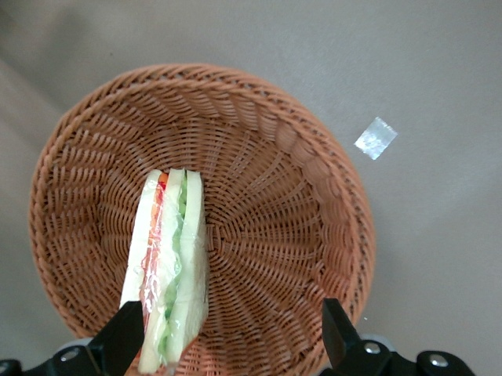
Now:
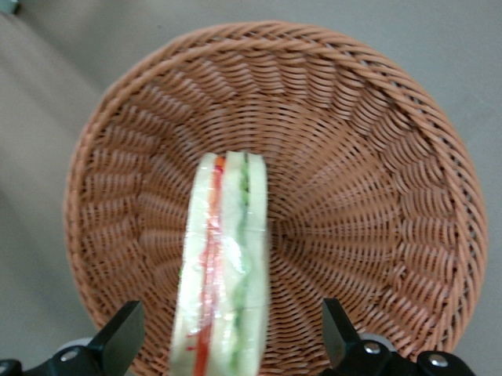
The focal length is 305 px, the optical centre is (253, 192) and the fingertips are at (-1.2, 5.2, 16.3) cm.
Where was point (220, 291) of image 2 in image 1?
[156, 289]
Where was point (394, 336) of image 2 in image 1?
[313, 320]
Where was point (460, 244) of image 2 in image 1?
[354, 248]
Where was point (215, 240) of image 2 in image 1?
[154, 247]
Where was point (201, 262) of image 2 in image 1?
[141, 265]
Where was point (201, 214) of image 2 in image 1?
[144, 224]
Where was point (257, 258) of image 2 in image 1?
[188, 262]
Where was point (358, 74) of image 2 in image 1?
[270, 111]
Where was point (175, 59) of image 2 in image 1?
[119, 93]
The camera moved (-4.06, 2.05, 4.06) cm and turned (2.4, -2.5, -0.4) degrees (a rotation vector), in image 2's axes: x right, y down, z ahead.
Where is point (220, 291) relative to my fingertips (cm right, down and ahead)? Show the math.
Same point in image 1: (156, 289)
Lens distortion: small
With the camera's turn undone = (156, 289) rotated by (-2.4, 2.5, 0.4) degrees = (168, 301)
Shift in x = 168 − 220 = -52 px
Pixels from centre = 168 − 253 = -85 px
Depth = (focal length × move right − pixels from centre × move ahead) ÷ shift = (305 × (-4.06) − (-85) × 4.06) ÷ (-52) = (-1238.3 − (-345.1)) ÷ (-52) = -893.2 ÷ (-52) = 17.2 cm
Right of the camera = (x − centre x) × depth ÷ focal length = (220 − 253) × 17.2 ÷ 305 = -1.9 cm
Down from the camera = (y − centre y) × depth ÷ focal length = (291 − 192) × 17.2 ÷ 305 = 5.6 cm
From the fingertips = (right, down, depth) − fingertips = (-1.9, 5.6, 17.2) − (-1.2, 5.2, 16.3) = (-0.7, 0.4, 0.9) cm
Is that point where the fingertips would close? maybe
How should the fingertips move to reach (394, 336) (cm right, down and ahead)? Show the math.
Same point in image 1: (313, 320)
Lens distortion: small
With the camera's turn undone = (313, 320) rotated by (-2.4, 2.5, 0.4) degrees = (327, 337)
Shift in x = 327 − 394 = -67 px
Pixels from centre = 327 − 253 = 74 px
Depth = (focal length × move right − pixels from centre × move ahead) ÷ shift = (305 × (-4.06) − 74 × 4.06) ÷ (-67) = (-1238.3 − 300.44) ÷ (-67) = -1538.74 ÷ (-67) = 23.0 cm
Right of the camera ≈ 10.8 cm
Down from the camera ≈ 11.0 cm
From the fingertips = (right, down, depth) − fingertips = (10.8, 11.0, 23.0) − (-1.2, 5.2, 16.3) = (12.0, 5.8, 6.7) cm
Is that point where the fingertips would close? no
